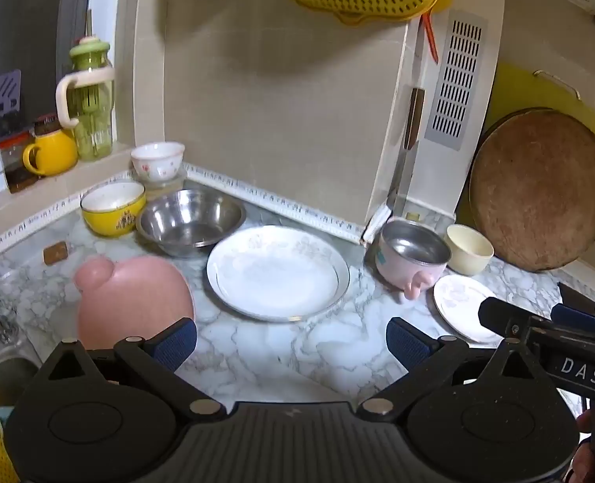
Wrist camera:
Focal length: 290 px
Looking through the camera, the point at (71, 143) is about 0.42 meters away.
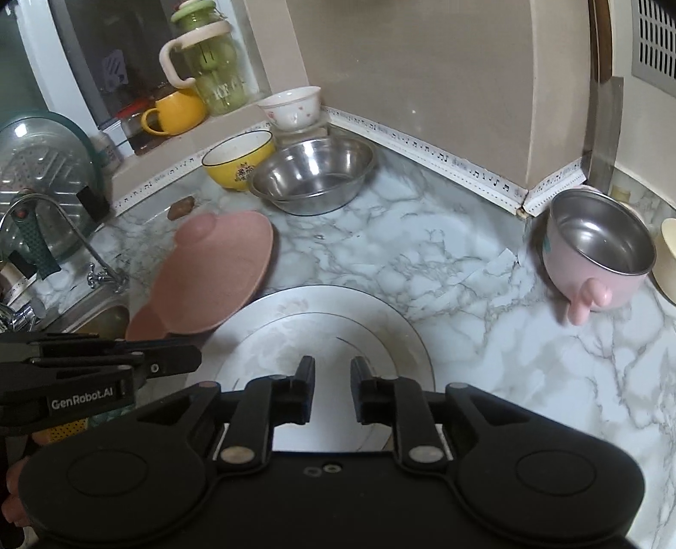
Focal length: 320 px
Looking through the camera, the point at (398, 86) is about 0.36 meters away.
